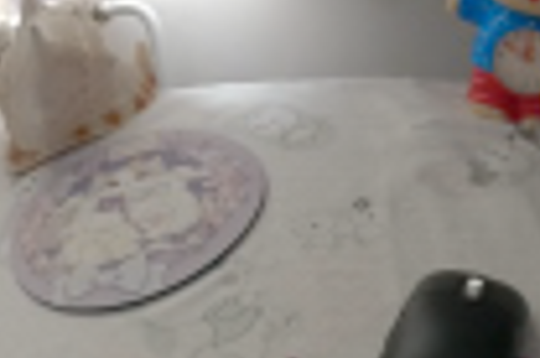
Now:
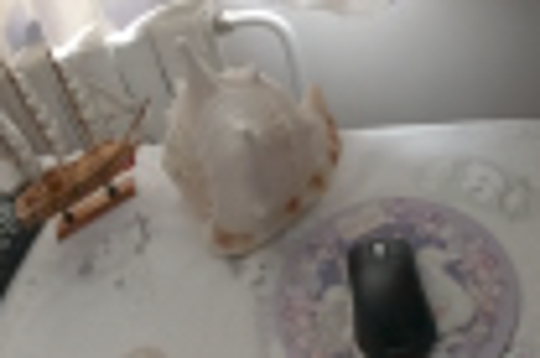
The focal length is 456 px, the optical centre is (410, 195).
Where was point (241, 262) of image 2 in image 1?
[22, 176]
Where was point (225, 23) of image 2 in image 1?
[103, 12]
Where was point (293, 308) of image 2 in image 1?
[36, 211]
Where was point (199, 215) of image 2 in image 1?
[9, 141]
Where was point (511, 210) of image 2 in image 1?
[292, 141]
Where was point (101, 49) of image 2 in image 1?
[6, 30]
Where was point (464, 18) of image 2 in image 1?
[324, 13]
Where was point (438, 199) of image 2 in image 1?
[216, 132]
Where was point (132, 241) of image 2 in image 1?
out of view
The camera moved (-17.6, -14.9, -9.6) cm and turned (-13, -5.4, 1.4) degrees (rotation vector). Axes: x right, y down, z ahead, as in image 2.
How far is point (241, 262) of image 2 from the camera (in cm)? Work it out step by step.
Match in image 1: (22, 176)
Lens distortion: too large to triangulate
Estimated depth ≈ 43.2 cm
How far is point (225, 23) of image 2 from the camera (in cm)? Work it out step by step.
Match in image 1: (103, 12)
Lens distortion: too large to triangulate
Estimated depth ≈ 63.5 cm
